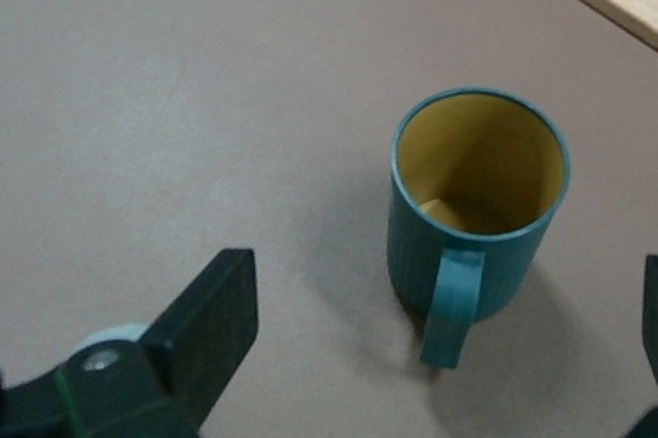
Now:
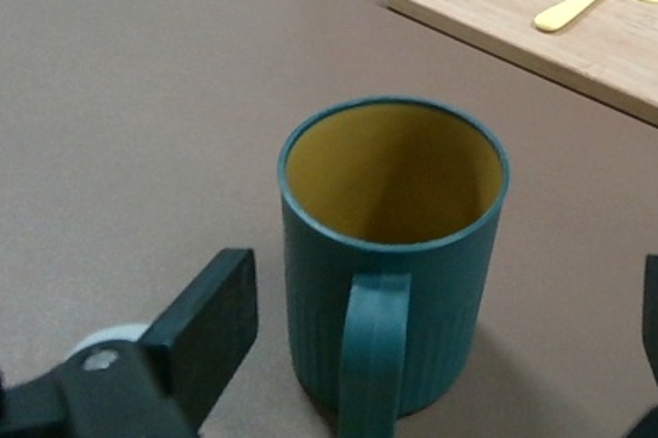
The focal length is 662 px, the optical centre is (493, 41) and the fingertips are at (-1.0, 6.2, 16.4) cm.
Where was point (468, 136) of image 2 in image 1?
[540, 130]
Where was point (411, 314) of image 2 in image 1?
[482, 279]
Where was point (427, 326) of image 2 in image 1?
[493, 280]
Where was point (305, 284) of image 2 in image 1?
[404, 238]
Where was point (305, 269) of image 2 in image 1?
[405, 230]
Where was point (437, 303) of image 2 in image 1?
[502, 267]
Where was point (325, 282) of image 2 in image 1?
[420, 240]
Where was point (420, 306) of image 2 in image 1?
[490, 269]
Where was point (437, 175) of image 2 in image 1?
[511, 150]
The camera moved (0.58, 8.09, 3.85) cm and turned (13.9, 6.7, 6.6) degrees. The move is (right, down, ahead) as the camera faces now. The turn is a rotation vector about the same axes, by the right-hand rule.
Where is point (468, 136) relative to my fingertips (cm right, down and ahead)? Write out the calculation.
Same point in image 1: (540, 130)
Lens distortion: small
Without the rotation = (540, 130) rotated by (-13.9, -6.7, -6.6) degrees = (483, 300)
Shift in y = 300 - 136 = 164 px
Pixels from centre = 300 - 41 = 259 px
Depth = (focal length * move down - pixels from centre * move ahead) / shift = (662 * 8.09 - 259 * 3.85) / 164 = (5355.58 - 997.15) / 164 = 4358.43 / 164 = 26.6 cm
Right of the camera = (x - centre x) * depth / focal length = (468 - 493) * 26.6 / 662 = -1.0 cm
Down from the camera = (y - centre y) * depth / focal length = (136 - 41) * 26.6 / 662 = 3.8 cm
From the fingertips = (right, down, depth) - fingertips = (-1.0, 3.8, 26.6) - (-1.0, 6.2, 16.4) = (0.0, -2.4, 10.2) cm
Between the fingers? no
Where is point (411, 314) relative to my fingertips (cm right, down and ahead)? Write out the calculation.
Same point in image 1: (482, 279)
Lens distortion: small
Without the rotation = (482, 279) rotated by (-13.9, -6.7, -6.6) degrees = (439, 489)
Shift in y = 489 - 314 = 175 px
Pixels from centre = 489 - 41 = 448 px
Depth = (focal length * move down - pixels from centre * move ahead) / shift = (662 * 8.09 - 448 * 3.85) / 175 = (5355.58 - 1724.8) / 175 = 3630.78 / 175 = 20.7 cm
Right of the camera = (x - centre x) * depth / focal length = (411 - 493) * 20.7 / 662 = -2.6 cm
Down from the camera = (y - centre y) * depth / focal length = (314 - 41) * 20.7 / 662 = 8.5 cm
From the fingertips = (right, down, depth) - fingertips = (-2.6, 8.5, 20.7) - (-1.0, 6.2, 16.4) = (-1.6, 2.3, 4.3) cm
Between the fingers? no
